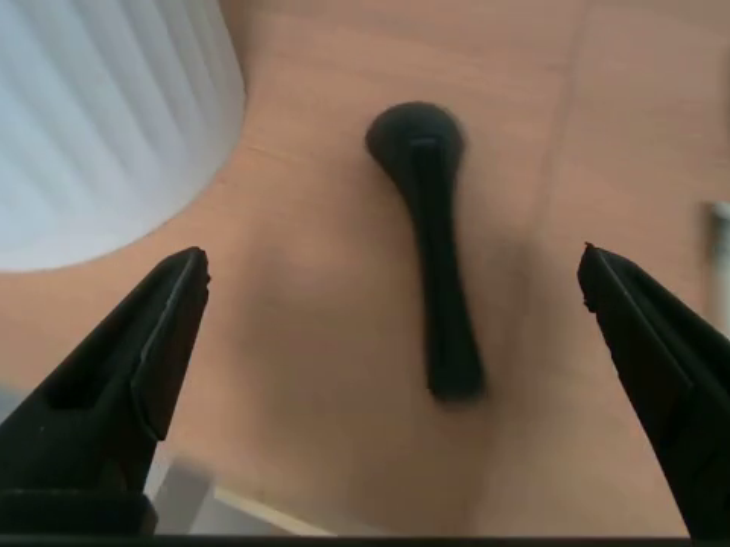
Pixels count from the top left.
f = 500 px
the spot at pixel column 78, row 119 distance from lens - 17 centimetres
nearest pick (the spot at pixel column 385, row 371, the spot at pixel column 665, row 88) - The spot at pixel column 385, row 371
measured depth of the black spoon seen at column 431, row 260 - 20 centimetres
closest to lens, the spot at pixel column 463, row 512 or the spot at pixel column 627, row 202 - The spot at pixel column 463, row 512
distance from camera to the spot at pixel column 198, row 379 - 19 centimetres
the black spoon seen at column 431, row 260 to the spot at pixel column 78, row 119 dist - 14 centimetres
